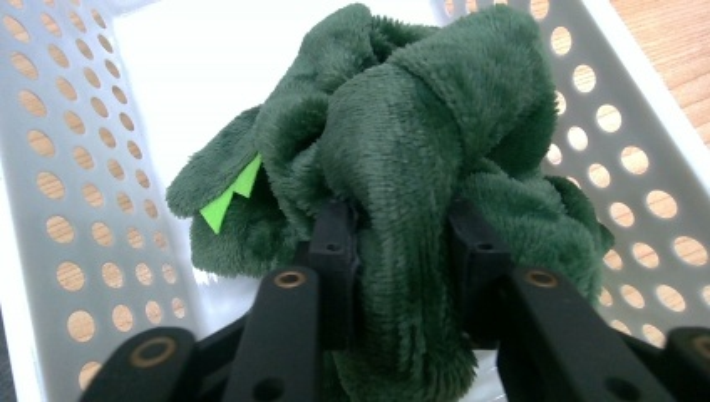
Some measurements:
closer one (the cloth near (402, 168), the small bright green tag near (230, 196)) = cloth
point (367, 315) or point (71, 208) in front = point (367, 315)
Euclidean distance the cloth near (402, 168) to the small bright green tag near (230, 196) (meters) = 0.064
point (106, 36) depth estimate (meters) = 0.170
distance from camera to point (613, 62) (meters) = 0.098
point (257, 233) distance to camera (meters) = 0.118
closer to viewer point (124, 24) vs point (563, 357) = point (563, 357)
